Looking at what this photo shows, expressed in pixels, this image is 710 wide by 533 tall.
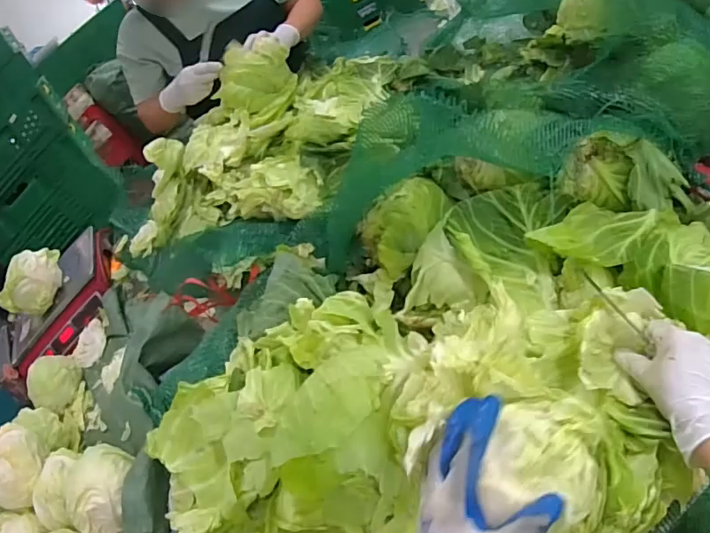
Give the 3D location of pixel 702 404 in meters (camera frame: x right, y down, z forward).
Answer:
(0.269, 0.101, 0.351)

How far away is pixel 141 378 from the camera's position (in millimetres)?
740

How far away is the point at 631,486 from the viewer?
34.8 cm

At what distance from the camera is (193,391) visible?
1.951 ft

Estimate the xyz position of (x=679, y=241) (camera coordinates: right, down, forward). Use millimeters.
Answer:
(336, -40, 504)

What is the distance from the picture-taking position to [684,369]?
37.0cm

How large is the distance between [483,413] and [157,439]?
1.318 ft

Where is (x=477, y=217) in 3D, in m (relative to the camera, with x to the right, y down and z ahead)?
(0.138, -0.057, 0.615)

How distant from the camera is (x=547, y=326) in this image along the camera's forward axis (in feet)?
1.541

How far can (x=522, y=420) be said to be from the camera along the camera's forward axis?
15.12 inches

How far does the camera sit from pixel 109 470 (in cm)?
65.1

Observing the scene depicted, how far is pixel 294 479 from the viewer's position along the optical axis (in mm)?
493

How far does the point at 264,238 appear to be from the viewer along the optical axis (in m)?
0.844
